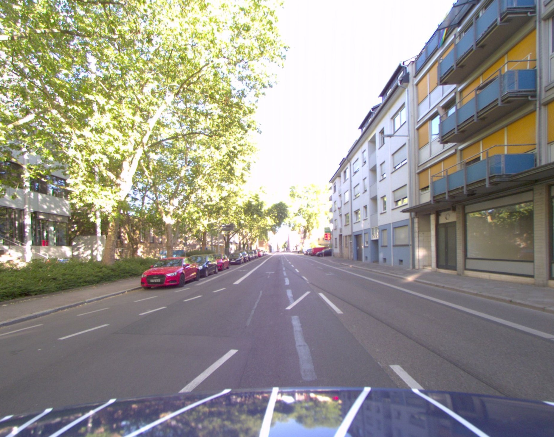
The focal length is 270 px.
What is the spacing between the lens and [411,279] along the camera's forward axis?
13505 mm

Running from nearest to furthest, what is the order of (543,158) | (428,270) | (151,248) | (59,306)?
(59,306), (543,158), (428,270), (151,248)

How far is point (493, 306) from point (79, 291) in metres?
15.3

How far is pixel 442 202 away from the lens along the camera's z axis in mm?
12448

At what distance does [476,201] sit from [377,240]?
14.4 m

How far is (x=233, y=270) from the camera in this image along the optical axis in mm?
23467

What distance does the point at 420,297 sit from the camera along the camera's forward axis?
9.05 m

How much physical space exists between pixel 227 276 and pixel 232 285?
16.2 ft

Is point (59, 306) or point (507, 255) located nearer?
point (59, 306)

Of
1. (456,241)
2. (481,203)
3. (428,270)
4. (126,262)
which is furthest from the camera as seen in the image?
(126,262)

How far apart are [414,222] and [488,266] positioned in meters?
6.50

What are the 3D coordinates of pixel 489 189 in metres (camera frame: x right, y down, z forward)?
(7.28, -0.92, 9.50)

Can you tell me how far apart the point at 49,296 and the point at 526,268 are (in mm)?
17532

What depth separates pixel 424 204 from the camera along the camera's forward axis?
14589mm

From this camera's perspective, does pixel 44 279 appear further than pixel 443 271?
No

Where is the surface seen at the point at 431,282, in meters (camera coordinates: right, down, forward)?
(7.06, 2.95, 12.17)

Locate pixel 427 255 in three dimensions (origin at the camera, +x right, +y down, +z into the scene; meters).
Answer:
(9.39, 2.36, 16.74)

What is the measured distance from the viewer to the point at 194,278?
46.3 ft

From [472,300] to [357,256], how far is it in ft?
77.4

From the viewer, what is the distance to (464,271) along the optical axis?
12672mm

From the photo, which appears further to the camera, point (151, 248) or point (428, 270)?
point (151, 248)

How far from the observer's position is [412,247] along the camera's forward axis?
17.2 m

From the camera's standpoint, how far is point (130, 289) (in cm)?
1245
